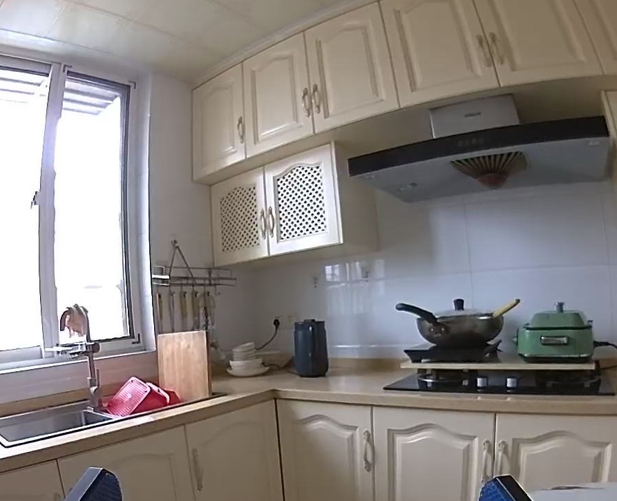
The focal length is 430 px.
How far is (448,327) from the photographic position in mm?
1453

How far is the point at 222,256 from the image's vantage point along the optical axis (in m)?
2.179

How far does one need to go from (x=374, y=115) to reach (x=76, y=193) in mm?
1284

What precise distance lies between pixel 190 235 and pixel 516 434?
1.636 m

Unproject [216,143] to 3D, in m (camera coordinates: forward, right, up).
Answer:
(2.199, -0.474, 0.581)

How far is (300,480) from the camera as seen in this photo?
58.72 inches

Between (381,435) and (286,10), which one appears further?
(286,10)

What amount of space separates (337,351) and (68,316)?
1284 mm

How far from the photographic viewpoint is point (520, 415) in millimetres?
1083

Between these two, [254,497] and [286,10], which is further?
[286,10]

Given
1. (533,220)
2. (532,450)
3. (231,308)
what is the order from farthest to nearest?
1. (231,308)
2. (533,220)
3. (532,450)

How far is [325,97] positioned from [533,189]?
96.7cm

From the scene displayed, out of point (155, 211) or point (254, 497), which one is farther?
point (155, 211)

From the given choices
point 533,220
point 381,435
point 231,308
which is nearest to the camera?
point 381,435

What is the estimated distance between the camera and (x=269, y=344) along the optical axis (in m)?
2.228

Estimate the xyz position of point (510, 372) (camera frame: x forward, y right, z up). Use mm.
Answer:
(1221, 650, -360)

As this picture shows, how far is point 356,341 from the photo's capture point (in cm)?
205.2

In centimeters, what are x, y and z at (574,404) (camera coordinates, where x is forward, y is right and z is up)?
(98.8, 76.0, -38.9)

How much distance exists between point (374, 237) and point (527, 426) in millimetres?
1142

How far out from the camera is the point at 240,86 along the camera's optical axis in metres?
2.166

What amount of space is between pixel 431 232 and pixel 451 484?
1.110m

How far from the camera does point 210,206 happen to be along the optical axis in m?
2.178

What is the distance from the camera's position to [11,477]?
2.279ft
